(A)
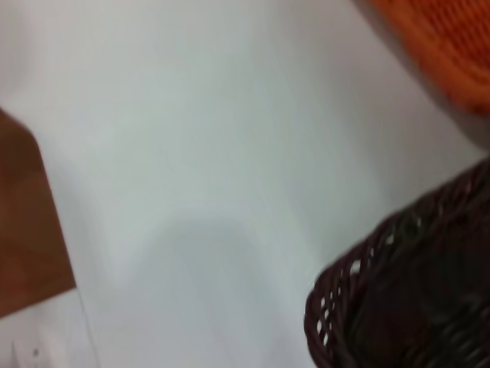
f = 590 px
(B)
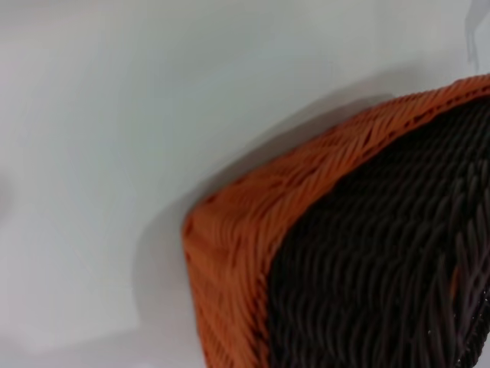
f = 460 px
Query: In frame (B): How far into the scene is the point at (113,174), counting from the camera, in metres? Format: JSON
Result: {"result_m": 0.230}
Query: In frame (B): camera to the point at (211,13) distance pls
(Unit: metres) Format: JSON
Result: {"result_m": 0.240}
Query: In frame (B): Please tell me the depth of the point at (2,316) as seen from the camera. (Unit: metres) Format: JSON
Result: {"result_m": 0.210}
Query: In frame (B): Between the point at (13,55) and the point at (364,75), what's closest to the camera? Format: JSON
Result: {"result": "point at (13,55)"}
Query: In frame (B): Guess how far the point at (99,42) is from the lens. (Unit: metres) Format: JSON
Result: {"result_m": 0.210}
